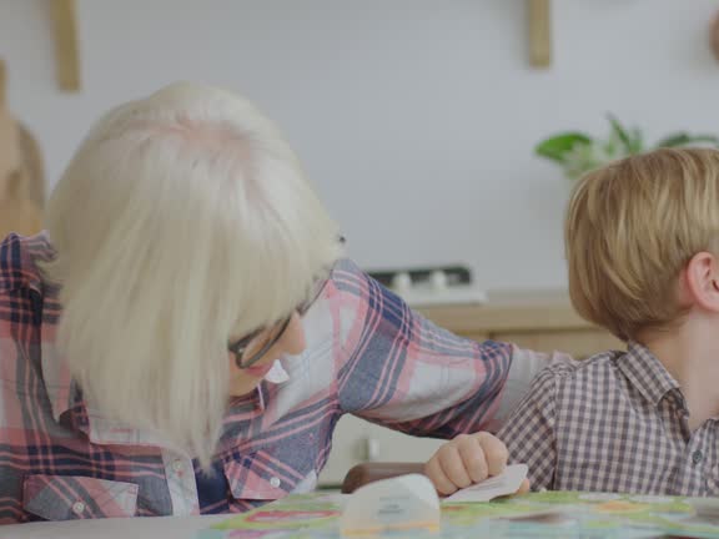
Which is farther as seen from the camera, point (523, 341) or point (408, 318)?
point (523, 341)

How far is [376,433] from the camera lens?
2.35 meters

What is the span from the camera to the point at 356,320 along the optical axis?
4.32 ft

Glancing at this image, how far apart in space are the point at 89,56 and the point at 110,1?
0.46 feet

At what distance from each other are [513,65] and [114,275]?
6.82ft

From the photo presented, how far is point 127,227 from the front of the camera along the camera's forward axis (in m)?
0.89

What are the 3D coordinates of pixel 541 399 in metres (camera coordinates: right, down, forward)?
(0.19, 0.14, 1.27)

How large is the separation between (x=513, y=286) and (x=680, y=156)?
5.15 ft

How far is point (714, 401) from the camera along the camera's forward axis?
4.12 ft

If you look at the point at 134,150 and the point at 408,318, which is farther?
the point at 408,318

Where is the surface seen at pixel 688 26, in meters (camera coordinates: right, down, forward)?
(0.77, -0.57, 2.79)

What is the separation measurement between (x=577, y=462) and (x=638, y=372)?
0.38 ft

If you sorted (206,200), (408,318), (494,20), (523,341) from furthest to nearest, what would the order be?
(494,20) → (523,341) → (408,318) → (206,200)

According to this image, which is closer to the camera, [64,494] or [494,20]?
[64,494]

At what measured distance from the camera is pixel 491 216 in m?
2.86

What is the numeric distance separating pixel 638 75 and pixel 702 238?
165cm

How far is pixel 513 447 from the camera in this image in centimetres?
126

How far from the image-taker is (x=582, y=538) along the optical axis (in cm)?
89

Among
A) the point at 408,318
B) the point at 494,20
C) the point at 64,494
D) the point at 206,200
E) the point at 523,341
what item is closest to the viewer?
the point at 206,200

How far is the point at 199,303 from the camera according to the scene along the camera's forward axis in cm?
89

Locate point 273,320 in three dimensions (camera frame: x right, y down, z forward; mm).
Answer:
(-68, 40, 946)

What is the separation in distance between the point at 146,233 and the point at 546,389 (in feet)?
1.78

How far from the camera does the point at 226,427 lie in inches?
46.9
